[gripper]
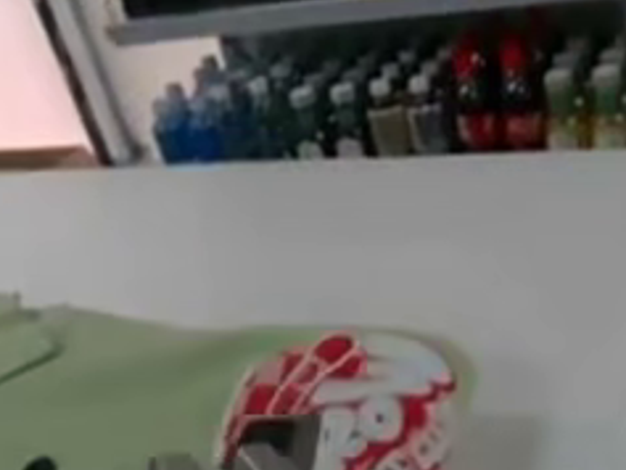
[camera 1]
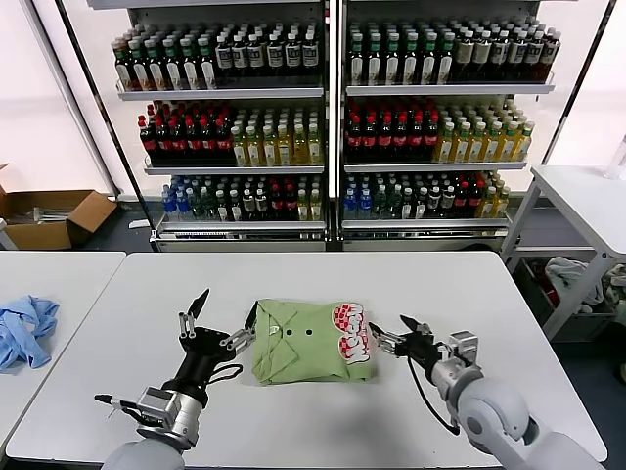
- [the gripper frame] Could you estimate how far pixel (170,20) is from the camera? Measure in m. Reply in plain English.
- Looks like 1.46 metres.
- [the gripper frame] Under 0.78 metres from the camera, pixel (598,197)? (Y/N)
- Y
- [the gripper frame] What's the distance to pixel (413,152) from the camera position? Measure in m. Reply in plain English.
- Roughly 1.39 metres.
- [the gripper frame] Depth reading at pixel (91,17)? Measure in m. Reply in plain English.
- Somewhere near 2.38 metres.
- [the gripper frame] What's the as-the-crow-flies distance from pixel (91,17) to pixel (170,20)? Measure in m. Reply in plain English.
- roughly 1.00 metres
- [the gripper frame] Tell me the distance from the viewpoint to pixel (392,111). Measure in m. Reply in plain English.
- Close to 1.37 metres.
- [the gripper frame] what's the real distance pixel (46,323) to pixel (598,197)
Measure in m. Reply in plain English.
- ~0.31 metres
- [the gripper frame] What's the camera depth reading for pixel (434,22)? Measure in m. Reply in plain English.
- That's 1.49 metres.
